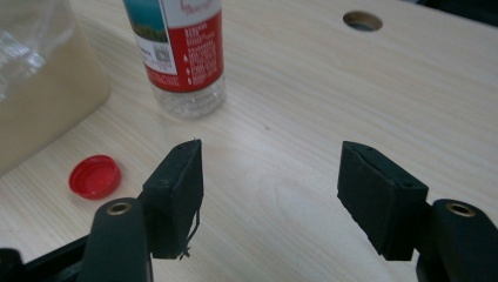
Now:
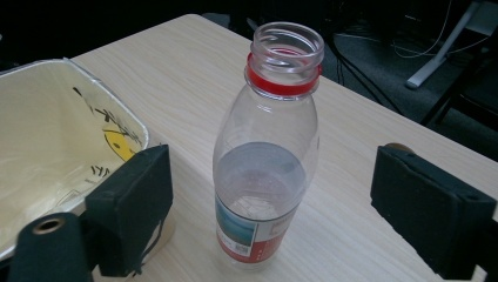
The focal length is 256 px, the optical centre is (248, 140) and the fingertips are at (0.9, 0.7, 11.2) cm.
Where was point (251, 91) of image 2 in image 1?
out of view
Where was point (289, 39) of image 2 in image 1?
out of view
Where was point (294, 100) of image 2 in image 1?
out of view
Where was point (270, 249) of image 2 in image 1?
[200, 62]
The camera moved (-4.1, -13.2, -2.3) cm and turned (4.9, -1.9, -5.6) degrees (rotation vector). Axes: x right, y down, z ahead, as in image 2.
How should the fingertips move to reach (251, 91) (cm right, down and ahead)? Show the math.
Same point in image 1: out of view, so can't triangulate
Estimated depth ~ 12.5 cm
Right of the camera = (x - centre x) * depth / focal length = (251 - 248) * 12.5 / 256 = 0.1 cm
Down from the camera = (y - centre y) * depth / focal length = (91 - 140) * 12.5 / 256 = -2.4 cm
Offset = (right, down, depth) - fingertips = (0.1, -2.4, 12.5) - (0.9, 0.7, 11.2) = (-0.8, -3.1, 1.3) cm
Between the fingers? no
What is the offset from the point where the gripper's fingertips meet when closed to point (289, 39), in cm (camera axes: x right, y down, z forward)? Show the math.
Same point in image 1: out of view, so can't triangulate
Estimated depth ~ 12.0 cm
Right of the camera = (x - centre x) * depth / focal length = (289 - 248) * 12.0 / 256 = 1.9 cm
Down from the camera = (y - centre y) * depth / focal length = (39 - 140) * 12.0 / 256 = -4.7 cm
Offset = (right, down, depth) - fingertips = (1.9, -4.7, 12.0) - (0.9, 0.7, 11.2) = (1.0, -5.4, 0.8) cm
Between the fingers? no
